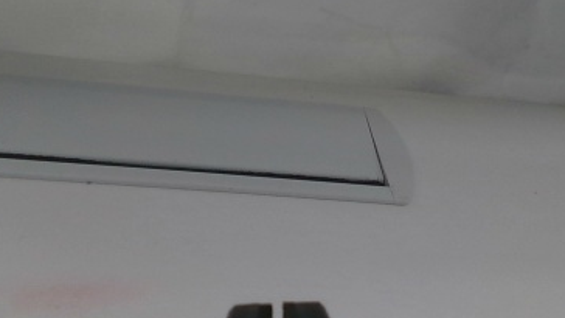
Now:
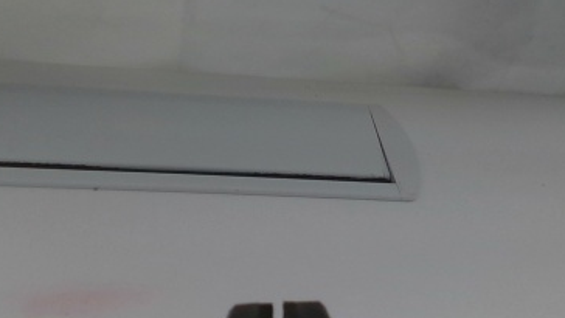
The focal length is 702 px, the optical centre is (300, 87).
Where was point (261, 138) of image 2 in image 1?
[256, 137]
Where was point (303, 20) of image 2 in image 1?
[301, 21]
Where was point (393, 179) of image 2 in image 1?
[387, 182]
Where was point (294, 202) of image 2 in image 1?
[287, 202]
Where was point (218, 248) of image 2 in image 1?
[209, 246]
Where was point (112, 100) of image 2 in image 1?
[108, 94]
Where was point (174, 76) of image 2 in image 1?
[171, 73]
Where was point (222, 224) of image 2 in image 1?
[215, 222]
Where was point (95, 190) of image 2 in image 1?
[88, 183]
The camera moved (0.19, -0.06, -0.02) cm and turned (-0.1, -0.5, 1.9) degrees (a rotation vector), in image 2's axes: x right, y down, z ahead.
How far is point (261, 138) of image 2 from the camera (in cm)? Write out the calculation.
In image 1: (256, 137)
Lens distortion: small
Corrected for the turn = (256, 137) rotated by (0.1, 0.5, -1.9) degrees = (264, 137)
Disparity in x = 264 - 261 = 3 px, too small to triangulate
Estimated depth ≈ 49.0 cm
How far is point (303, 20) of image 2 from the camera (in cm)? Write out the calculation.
In image 1: (301, 21)
Lens distortion: small
Corrected for the turn = (301, 21) rotated by (0.1, 0.5, -1.9) degrees = (305, 20)
Disparity in x = 305 - 303 = 2 px, too small to triangulate
Estimated depth ≈ 55.0 cm
